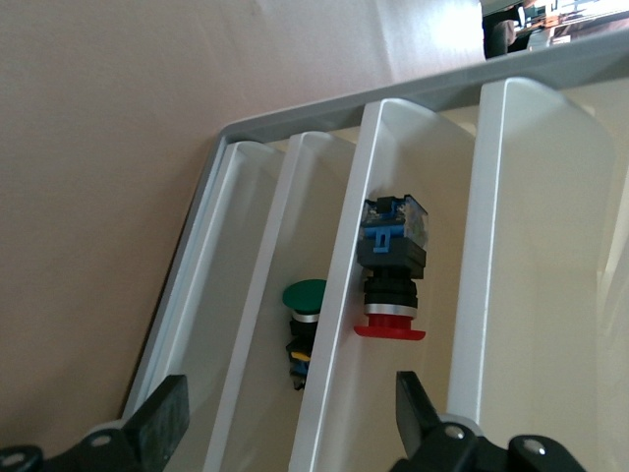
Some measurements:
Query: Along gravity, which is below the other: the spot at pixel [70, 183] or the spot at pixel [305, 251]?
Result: the spot at pixel [70, 183]
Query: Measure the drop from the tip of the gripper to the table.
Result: 15.4 cm
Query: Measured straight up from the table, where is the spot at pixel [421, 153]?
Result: 16.7 cm
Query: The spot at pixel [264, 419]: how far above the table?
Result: 9.0 cm
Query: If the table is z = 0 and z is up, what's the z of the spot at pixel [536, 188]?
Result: 23.0 cm
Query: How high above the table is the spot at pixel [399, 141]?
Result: 15.8 cm
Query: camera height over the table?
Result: 25.3 cm
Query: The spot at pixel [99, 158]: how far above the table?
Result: 0.0 cm
